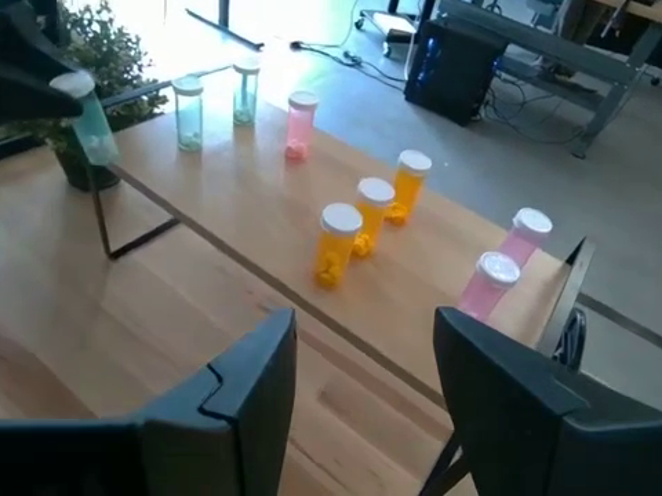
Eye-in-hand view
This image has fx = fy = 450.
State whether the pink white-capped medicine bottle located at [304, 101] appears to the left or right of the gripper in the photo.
left
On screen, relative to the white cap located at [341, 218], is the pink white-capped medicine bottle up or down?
up
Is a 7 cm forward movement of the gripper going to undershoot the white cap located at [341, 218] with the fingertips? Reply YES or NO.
YES
